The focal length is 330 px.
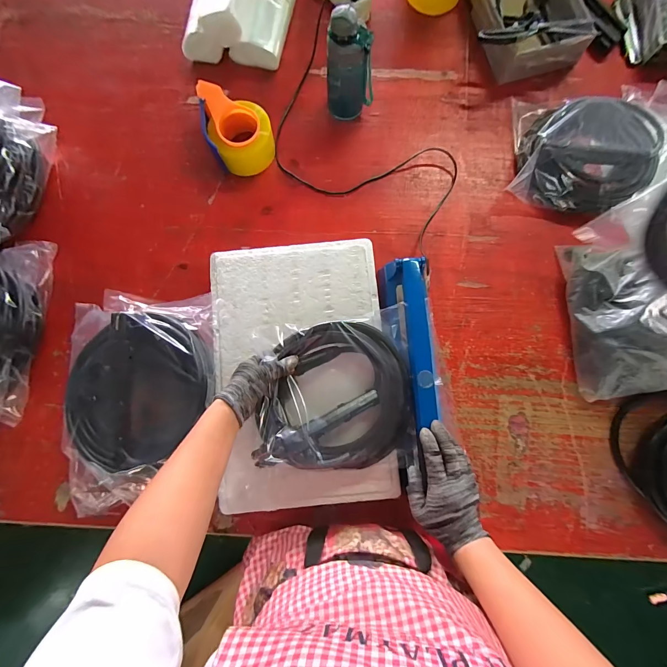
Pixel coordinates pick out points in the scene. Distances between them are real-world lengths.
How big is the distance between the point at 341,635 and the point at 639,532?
58.2 cm

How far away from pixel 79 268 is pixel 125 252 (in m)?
0.084

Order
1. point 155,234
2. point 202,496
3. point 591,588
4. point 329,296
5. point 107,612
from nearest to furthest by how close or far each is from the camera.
point 107,612
point 202,496
point 329,296
point 155,234
point 591,588

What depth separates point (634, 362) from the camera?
1.748 feet

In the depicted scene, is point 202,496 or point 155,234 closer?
point 202,496

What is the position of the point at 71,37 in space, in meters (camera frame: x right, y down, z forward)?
(-0.538, -0.607, 0.669)

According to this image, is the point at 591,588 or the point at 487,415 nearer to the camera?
the point at 487,415

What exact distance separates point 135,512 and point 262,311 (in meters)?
0.319

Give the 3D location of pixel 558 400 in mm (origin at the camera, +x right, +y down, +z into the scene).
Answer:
(402, 119, 581)

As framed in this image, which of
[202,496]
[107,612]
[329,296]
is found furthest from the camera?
[329,296]

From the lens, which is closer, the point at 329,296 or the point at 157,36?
the point at 329,296

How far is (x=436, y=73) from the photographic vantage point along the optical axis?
2.188 ft

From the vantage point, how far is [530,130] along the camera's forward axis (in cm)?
61.9

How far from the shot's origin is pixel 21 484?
1.919 feet

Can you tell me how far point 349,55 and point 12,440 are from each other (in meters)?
0.859

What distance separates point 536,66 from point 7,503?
126.3cm

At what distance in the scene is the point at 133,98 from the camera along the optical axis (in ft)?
2.114

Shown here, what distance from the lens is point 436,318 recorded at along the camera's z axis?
0.601 metres

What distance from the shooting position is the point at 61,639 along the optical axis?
22.4cm

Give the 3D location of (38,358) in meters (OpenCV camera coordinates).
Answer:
(-0.510, 0.042, 0.563)

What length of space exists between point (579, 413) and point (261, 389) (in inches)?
21.64

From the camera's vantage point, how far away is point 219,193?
24.80 inches

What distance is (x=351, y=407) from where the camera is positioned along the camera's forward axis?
474mm
